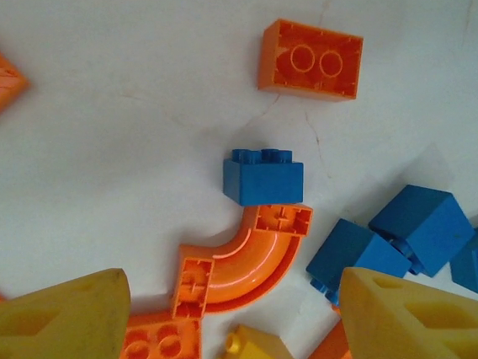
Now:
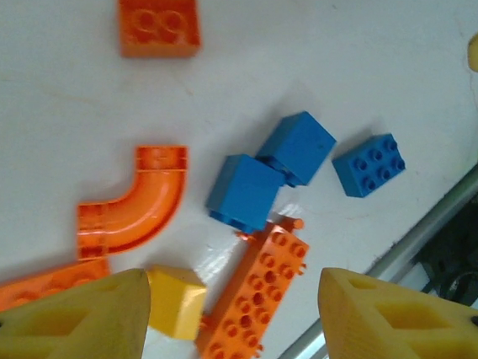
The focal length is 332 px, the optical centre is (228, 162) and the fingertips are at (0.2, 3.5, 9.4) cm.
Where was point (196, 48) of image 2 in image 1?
[348, 98]
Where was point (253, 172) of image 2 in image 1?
[381, 254]
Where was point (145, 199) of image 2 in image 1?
[250, 258]
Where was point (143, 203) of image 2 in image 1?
[247, 262]
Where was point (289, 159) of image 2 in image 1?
[420, 245]
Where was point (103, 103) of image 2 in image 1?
[226, 138]
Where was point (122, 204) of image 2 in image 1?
[226, 261]
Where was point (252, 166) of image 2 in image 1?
[381, 247]
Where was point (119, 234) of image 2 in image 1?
[215, 291]
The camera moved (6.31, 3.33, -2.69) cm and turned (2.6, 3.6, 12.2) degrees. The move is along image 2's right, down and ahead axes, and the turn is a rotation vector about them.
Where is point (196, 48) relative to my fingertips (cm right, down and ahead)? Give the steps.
Match in image 1: (348, 98)
Lens distortion: small
Corrected for the turn = (348, 98) rotated by (-2.6, -3.6, -12.2) degrees = (310, 93)
Parallax in x = 310 - 196 = 114 px
Pixels from centre = 310 - 228 = 82 px
Depth = (focal length * move right - pixels from centre * move ahead) / parallax = (332 * 6.31 - 82 * (-2.69)) / 114 = (2094.92 - (-220.58)) / 114 = 2315.5 / 114 = 20.3 cm
Right of the camera = (x - centre x) * depth / focal length = (196 - 228) * 20.3 / 332 = -2.0 cm
Down from the camera = (y - centre y) * depth / focal length = (48 - 162) * 20.3 / 332 = -7.0 cm
Offset = (right, down, depth) - fingertips = (-2.0, -7.0, 20.3) - (0.2, 3.5, 9.4) = (-2.2, -10.5, 10.9) cm
Would the fingertips close on that exact spot? no
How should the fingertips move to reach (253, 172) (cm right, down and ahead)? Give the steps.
Match in image 1: (381, 254)
Lens distortion: small
Corrected for the turn = (381, 254) rotated by (-2.6, -3.6, -12.2) degrees = (375, 236)
Parallax in x = 375 - 253 = 122 px
Pixels from centre = 375 - 228 = 147 px
Depth = (focal length * move right - pixels from centre * move ahead) / parallax = (332 * 6.31 - 147 * (-2.69)) / 122 = (2094.92 - (-395.43)) / 122 = 2490.35 / 122 = 20.4 cm
Right of the camera = (x - centre x) * depth / focal length = (253 - 228) * 20.4 / 332 = 1.5 cm
Down from the camera = (y - centre y) * depth / focal length = (172 - 162) * 20.4 / 332 = 0.6 cm
Offset = (right, down, depth) - fingertips = (1.5, 0.6, 20.4) - (0.2, 3.5, 9.4) = (1.3, -2.9, 11.0) cm
Would the fingertips close on that exact spot? no
